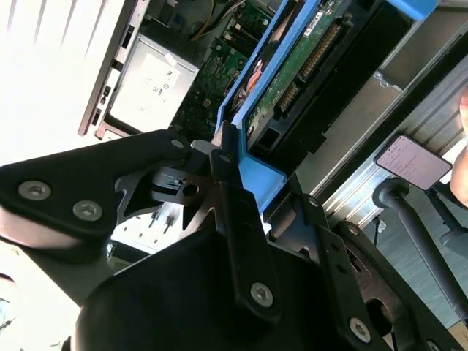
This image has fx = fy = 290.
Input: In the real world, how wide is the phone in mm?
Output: 78mm
